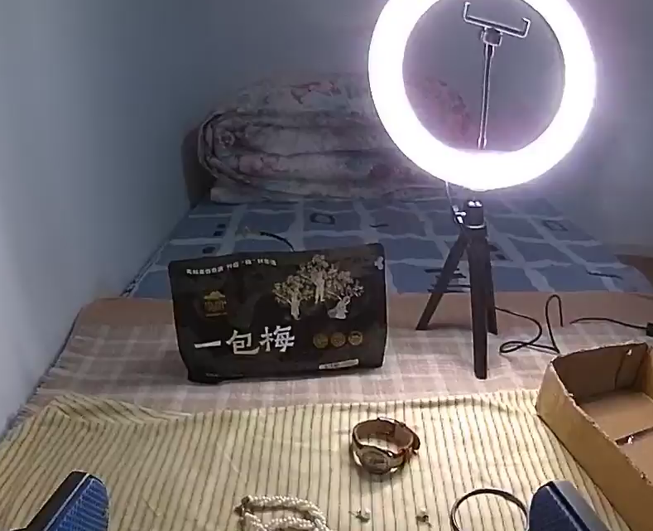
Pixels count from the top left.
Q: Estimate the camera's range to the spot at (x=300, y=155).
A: 51.0 in
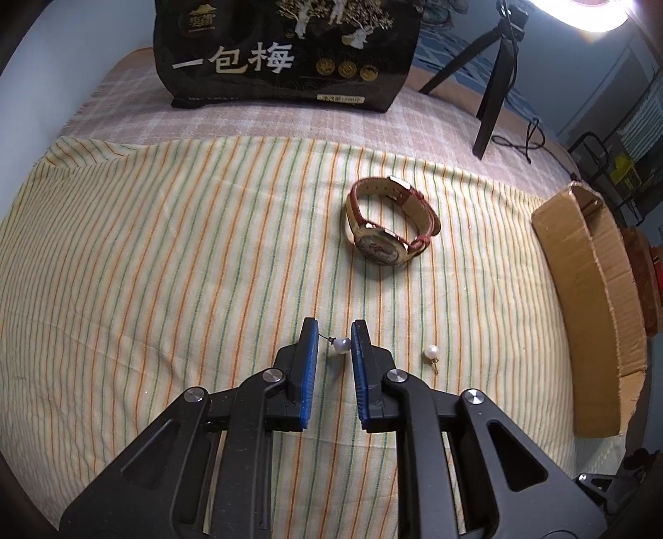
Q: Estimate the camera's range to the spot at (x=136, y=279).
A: 4.7 in
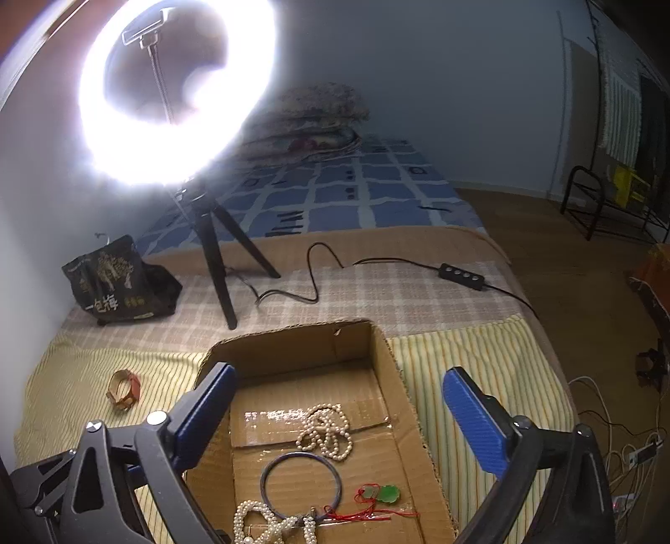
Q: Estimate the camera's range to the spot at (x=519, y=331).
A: 10.1 in
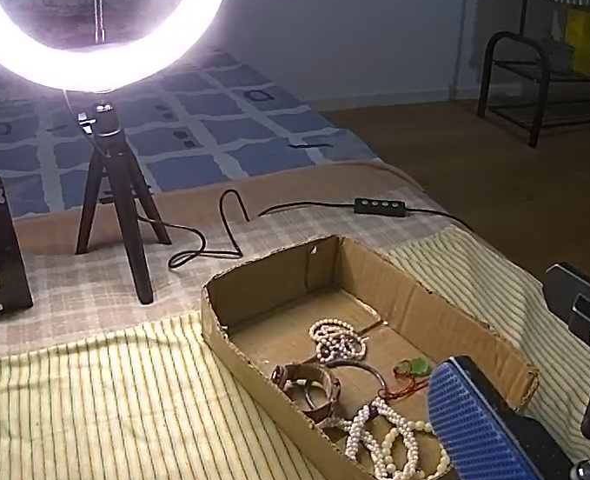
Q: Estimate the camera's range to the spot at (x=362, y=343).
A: 19.4 in
